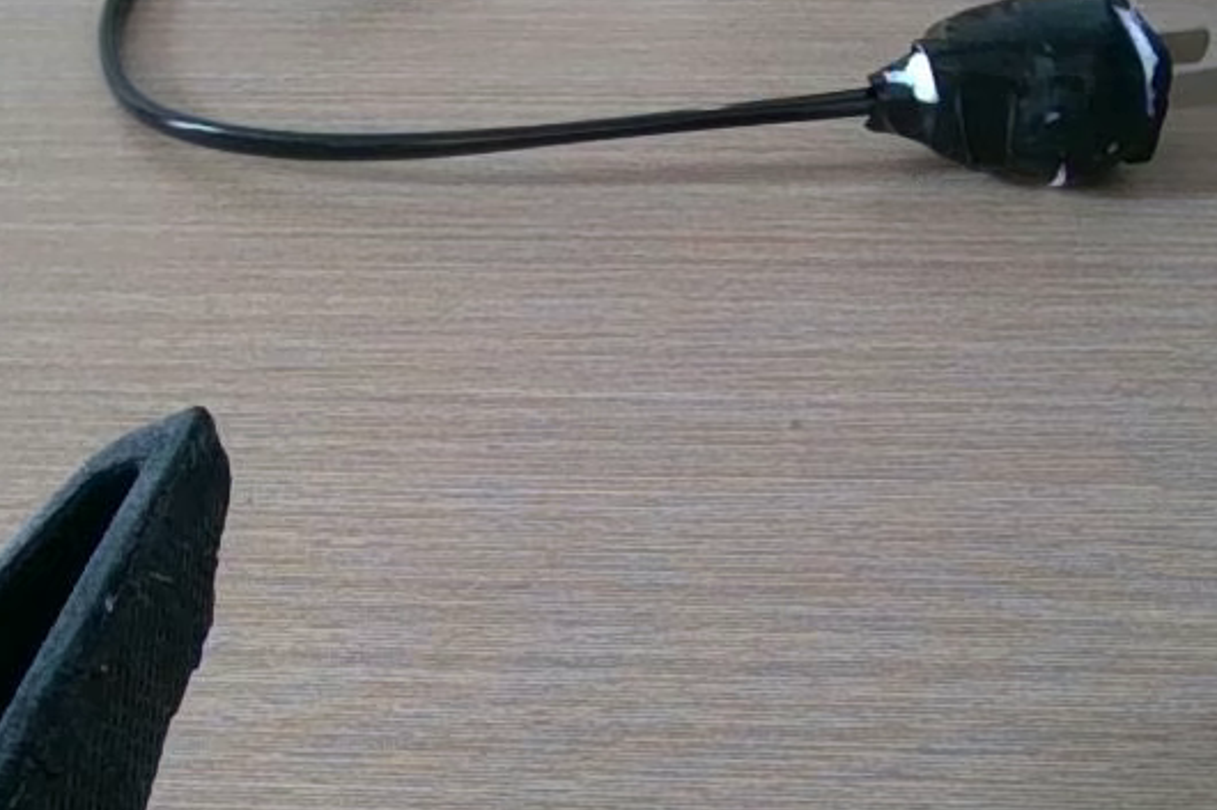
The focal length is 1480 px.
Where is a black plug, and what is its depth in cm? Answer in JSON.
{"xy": [1032, 81], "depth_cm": 22.3}
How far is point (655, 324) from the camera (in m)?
0.22
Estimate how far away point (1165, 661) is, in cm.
17.1
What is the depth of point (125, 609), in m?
0.10
